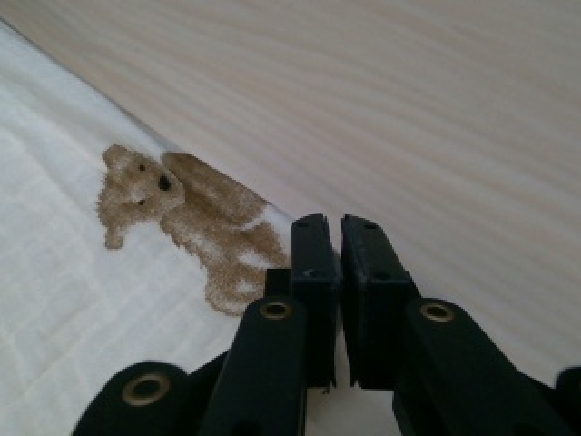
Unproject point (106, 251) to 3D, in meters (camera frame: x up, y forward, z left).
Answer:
(-0.012, 0.142, 0.066)

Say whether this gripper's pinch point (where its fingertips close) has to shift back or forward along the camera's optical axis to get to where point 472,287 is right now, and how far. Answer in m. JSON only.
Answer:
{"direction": "forward", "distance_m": 0.021}

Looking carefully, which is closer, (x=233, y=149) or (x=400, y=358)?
(x=400, y=358)

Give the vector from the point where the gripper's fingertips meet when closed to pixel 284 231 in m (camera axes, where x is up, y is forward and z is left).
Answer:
(0.002, 0.021, 0.012)

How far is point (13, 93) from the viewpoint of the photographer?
18.4cm

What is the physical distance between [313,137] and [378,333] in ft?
0.365

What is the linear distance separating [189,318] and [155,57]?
0.143m

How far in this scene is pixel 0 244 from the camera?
144 millimetres

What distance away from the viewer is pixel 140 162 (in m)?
0.162

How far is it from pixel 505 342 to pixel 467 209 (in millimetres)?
50

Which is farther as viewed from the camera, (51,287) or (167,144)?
(167,144)

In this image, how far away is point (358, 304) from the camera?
2.90 inches

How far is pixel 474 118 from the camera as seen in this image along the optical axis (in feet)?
0.568

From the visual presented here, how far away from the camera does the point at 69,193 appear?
0.508 ft

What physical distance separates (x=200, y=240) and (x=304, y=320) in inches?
2.75

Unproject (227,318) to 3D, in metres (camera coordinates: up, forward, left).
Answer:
(-0.028, 0.109, 0.017)

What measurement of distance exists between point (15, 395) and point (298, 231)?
3.97 inches

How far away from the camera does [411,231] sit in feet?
0.475

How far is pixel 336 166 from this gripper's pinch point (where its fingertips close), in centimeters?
5.6

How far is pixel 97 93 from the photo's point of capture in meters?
0.183

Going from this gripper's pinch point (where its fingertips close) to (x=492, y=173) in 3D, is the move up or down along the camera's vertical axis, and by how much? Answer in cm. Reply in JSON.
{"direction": "up", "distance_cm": 2.4}

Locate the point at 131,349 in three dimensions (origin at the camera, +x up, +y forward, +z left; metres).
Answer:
(-0.042, 0.125, 0.050)

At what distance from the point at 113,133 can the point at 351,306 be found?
0.139 m

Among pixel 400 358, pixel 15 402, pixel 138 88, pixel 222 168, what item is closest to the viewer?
pixel 400 358

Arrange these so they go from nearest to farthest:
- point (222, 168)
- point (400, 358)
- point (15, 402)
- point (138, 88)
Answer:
point (400, 358)
point (15, 402)
point (222, 168)
point (138, 88)

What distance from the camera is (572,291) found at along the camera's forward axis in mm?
132

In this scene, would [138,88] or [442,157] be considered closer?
[442,157]
